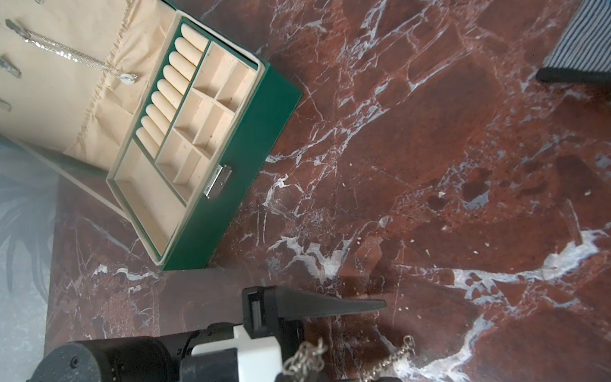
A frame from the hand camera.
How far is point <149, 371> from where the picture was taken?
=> approximately 6.9 in
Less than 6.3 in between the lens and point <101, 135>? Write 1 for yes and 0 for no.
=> 0
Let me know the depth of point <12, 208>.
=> approximately 23.9 in
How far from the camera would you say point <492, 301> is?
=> approximately 8.1 in
